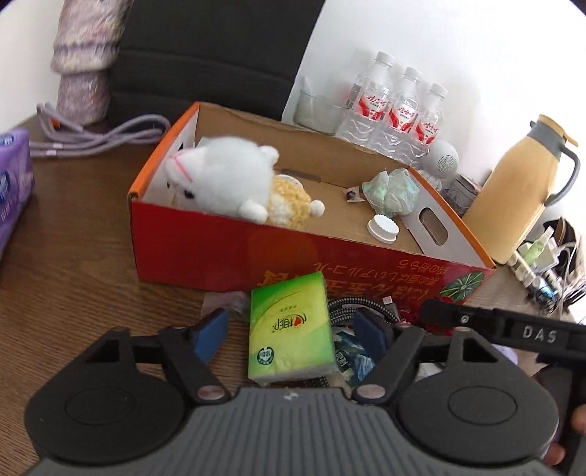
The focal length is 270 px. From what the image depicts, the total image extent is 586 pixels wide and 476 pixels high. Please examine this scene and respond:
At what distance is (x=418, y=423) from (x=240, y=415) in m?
0.039

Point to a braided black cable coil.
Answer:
(348, 305)

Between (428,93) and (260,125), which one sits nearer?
(260,125)

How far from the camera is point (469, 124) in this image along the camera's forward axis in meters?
0.473

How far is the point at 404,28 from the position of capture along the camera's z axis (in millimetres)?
340

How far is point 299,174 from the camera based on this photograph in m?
0.371

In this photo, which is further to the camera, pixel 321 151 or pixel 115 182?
pixel 321 151

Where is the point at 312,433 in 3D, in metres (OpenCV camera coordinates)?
(0.004, 0.038, 0.046)

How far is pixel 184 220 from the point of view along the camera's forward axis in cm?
13.7

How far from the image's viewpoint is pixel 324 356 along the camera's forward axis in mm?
133

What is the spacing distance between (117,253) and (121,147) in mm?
190

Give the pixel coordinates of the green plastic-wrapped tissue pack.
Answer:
(290,331)

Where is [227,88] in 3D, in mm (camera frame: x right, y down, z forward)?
(-84, -204, 310)

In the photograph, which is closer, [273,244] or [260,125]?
[273,244]

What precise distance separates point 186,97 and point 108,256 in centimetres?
24.6

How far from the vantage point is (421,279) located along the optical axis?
0.673ft

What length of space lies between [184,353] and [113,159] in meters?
0.291

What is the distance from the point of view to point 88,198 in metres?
0.206

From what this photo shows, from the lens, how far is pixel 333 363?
131 millimetres
